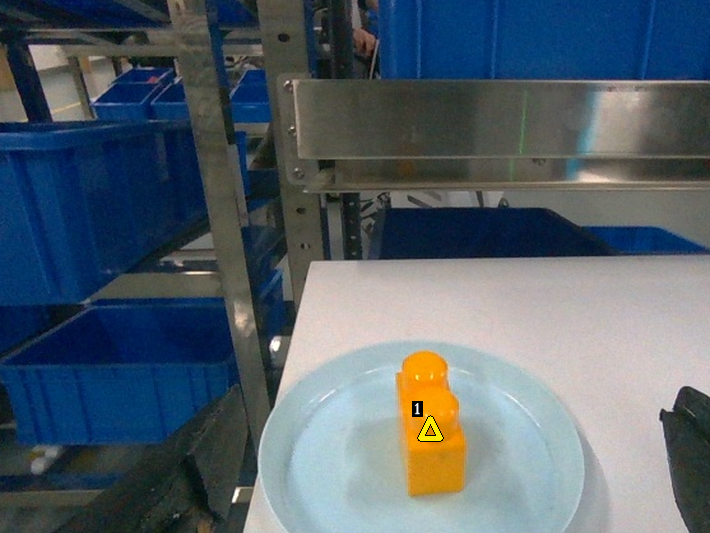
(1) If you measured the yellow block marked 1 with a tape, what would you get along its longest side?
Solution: Somewhere around 77 millimeters.
